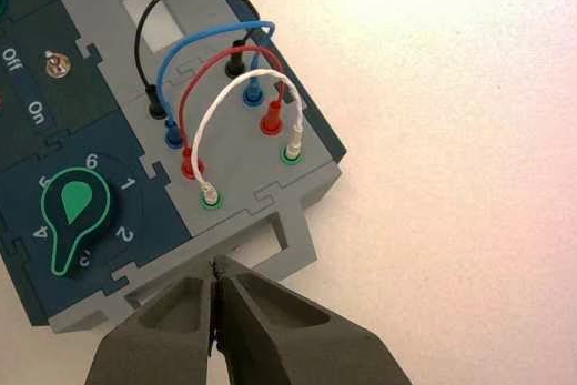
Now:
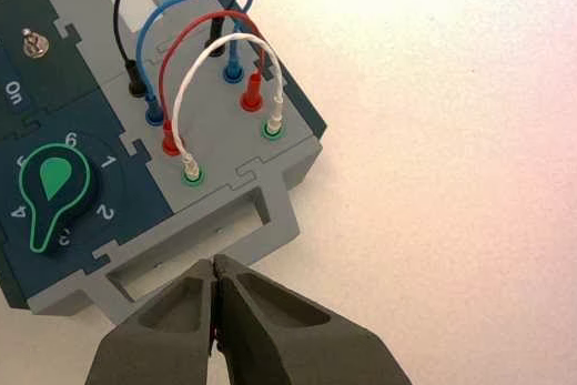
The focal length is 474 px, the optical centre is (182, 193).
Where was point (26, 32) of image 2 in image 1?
[48, 54]
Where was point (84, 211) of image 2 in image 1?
[104, 233]
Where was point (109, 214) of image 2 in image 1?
[128, 236]
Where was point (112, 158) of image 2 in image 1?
[132, 180]
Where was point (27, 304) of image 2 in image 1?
[48, 323]
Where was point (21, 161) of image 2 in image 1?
[43, 181]
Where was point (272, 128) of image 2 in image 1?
[291, 153]
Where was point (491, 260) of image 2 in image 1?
[511, 283]
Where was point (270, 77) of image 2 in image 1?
[290, 100]
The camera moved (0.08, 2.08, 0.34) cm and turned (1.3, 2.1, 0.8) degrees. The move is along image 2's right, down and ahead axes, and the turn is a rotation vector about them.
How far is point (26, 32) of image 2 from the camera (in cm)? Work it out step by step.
Match in image 1: (48, 54)
Lens distortion: small
With the camera's turn undone = (48, 54) rotated by (-1.3, -2.1, -0.8) degrees = (28, 66)
Disparity in y = 66 − 32 = 34 px
Pixels from centre = 66 − 193 = -127 px
Depth = (focal length × move down − pixels from centre × move ahead) ÷ disparity = (474 × 2.08 − (-127) × 0.34) ÷ 34 = (985.92 − (-43.18)) ÷ 34 = 1029.1 ÷ 34 = 30.3 cm
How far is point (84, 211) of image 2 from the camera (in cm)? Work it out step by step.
Match in image 1: (104, 233)
Lens distortion: small
With the camera's turn undone = (104, 233) rotated by (-1.3, -2.1, -0.8) degrees = (86, 245)
Disparity in y = 245 − 211 = 34 px
Pixels from centre = 245 − 193 = 52 px
Depth = (focal length × move down − pixels from centre × move ahead) ÷ disparity = (474 × 2.08 − 52 × 0.34) ÷ 34 = (985.92 − 17.68) ÷ 34 = 968.24 ÷ 34 = 28.5 cm
